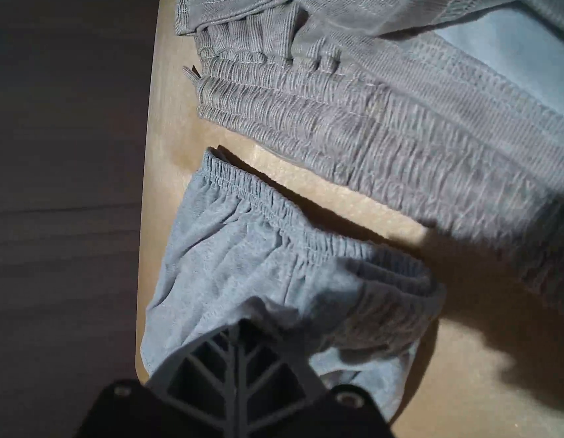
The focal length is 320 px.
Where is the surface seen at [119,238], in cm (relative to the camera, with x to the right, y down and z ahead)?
(-52.1, 5.9, 97.9)

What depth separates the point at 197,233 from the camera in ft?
0.888

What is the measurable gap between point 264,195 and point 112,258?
97.6cm

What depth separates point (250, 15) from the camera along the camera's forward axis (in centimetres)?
18.4

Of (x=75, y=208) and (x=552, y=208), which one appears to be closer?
(x=552, y=208)

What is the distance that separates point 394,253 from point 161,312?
337mm

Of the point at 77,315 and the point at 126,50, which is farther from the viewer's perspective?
the point at 77,315

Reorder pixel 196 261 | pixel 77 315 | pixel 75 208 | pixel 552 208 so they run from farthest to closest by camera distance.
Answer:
pixel 77 315 > pixel 75 208 > pixel 196 261 > pixel 552 208

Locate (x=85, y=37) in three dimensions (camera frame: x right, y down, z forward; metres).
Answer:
(-0.460, -0.445, 0.685)

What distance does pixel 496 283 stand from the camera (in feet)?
0.390

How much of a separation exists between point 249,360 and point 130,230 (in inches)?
40.08

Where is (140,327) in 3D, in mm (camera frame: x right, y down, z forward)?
(-235, 181, 501)

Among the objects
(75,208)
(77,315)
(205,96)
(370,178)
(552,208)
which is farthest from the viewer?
(77,315)

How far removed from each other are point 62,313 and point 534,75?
1.256 metres

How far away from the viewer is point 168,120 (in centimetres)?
32.7

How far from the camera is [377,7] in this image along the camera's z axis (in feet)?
0.385

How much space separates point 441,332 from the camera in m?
0.136

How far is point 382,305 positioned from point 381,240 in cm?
4.5

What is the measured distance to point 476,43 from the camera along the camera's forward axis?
3.71 inches

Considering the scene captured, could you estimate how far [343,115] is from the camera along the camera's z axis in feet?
0.452

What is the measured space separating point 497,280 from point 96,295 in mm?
1181

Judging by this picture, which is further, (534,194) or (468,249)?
(468,249)

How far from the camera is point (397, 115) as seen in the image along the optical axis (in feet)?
0.403
